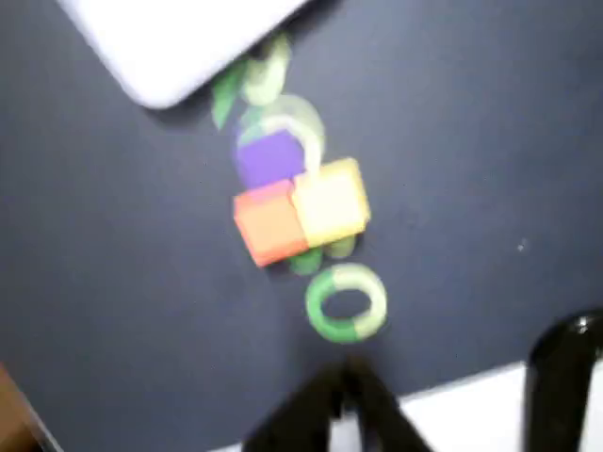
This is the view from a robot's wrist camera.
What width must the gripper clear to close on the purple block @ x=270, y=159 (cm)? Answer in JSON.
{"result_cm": 1.9}
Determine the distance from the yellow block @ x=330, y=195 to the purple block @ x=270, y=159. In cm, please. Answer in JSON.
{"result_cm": 3.6}
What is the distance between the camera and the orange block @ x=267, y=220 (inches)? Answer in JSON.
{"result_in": 5.0}
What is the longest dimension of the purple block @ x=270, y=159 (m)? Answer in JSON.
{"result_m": 0.030}
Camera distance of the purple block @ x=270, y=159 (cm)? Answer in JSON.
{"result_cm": 14.5}
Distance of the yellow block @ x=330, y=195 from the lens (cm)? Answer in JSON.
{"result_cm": 12.5}
